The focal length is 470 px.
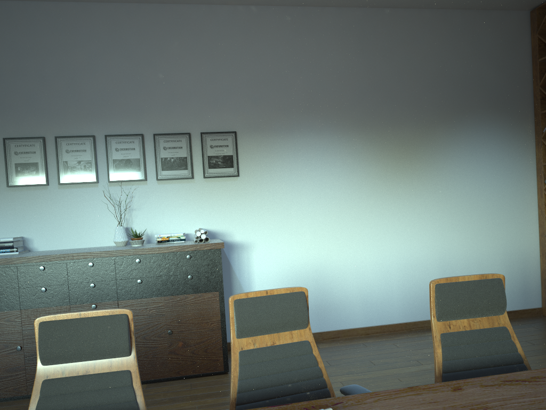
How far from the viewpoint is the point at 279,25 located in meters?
5.16

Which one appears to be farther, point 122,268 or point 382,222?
point 382,222

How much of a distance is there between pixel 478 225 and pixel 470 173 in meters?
0.62

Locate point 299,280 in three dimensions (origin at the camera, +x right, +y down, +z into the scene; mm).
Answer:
(300, 592, 5267)

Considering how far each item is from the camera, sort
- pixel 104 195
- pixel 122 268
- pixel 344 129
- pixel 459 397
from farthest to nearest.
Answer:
pixel 344 129, pixel 104 195, pixel 122 268, pixel 459 397

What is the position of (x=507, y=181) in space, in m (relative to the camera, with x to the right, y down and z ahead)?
(2.84, -0.55, 5.72)

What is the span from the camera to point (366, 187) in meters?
5.39

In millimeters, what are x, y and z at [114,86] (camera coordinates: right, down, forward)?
(-1630, -1444, 4854)

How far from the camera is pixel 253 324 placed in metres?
2.19

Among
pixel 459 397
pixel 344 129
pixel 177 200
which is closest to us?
pixel 459 397

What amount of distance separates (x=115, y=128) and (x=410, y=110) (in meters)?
3.28

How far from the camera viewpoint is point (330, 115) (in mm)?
5289

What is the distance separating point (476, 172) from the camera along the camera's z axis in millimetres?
5638

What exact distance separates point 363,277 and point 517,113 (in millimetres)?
2758

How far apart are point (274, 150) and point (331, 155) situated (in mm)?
658

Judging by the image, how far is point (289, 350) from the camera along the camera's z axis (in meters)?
2.24

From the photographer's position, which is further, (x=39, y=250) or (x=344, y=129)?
(x=344, y=129)

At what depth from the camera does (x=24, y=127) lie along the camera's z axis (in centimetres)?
470

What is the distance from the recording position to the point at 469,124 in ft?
18.4

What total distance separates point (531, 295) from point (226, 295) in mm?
3761

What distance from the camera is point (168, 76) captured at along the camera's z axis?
4.95 metres

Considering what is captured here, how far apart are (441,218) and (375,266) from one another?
985 mm

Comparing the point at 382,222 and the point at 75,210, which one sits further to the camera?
the point at 382,222
